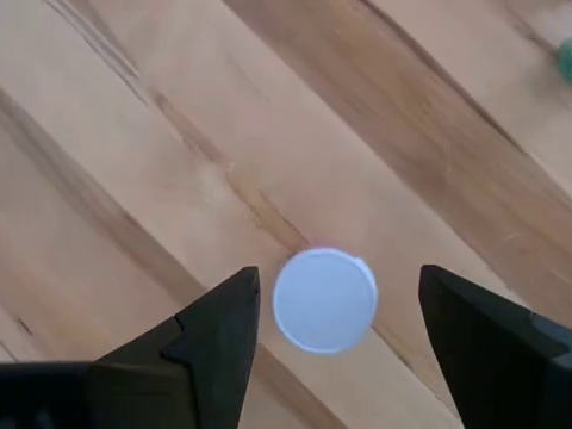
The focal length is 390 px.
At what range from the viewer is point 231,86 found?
158mm

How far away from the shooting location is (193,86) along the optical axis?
159 millimetres

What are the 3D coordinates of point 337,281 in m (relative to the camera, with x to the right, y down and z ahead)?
(0.013, 0.016, 0.094)

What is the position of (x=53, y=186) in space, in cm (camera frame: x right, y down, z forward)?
(-9.5, -1.1, 16.3)

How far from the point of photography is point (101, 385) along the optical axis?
1.53 inches

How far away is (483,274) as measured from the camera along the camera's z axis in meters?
0.156

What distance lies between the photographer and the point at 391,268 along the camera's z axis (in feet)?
0.516

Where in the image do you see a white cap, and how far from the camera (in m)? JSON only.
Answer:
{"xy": [324, 300], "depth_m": 0.094}

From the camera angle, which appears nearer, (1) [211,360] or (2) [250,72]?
(1) [211,360]

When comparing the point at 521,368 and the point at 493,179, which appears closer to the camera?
the point at 521,368

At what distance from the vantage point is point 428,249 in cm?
15.6

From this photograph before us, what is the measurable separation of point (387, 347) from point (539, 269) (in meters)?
0.071

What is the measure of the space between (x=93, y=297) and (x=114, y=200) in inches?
1.61

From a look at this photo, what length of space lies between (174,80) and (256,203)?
60 millimetres

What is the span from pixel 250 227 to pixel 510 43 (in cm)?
13.1

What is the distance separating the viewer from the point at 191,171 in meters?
0.160

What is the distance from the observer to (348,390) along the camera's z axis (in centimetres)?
15.9
